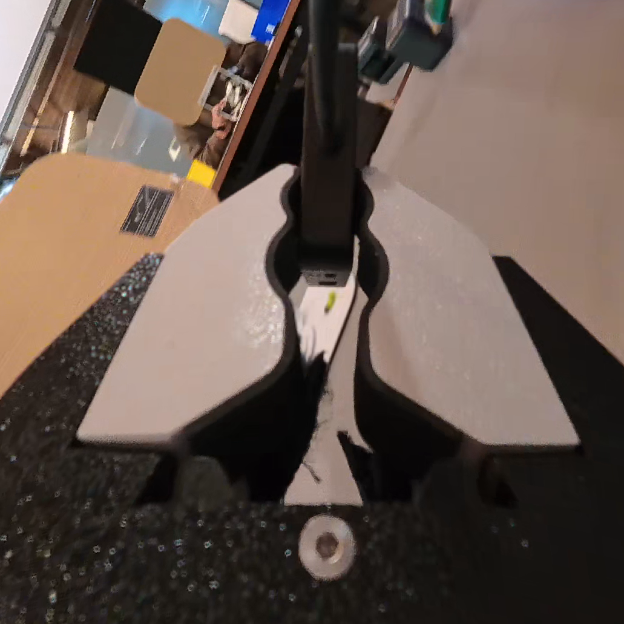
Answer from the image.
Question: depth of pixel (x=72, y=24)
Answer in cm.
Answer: Estimated at 339.0 cm.

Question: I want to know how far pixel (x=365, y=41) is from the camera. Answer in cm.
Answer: 58.6 cm.

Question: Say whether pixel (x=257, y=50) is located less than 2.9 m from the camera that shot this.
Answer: yep

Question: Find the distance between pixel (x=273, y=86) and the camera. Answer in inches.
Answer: Roughly 68.8 in.

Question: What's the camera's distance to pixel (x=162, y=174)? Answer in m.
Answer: Depth: 0.581 m.

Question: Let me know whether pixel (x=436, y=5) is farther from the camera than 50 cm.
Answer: nope

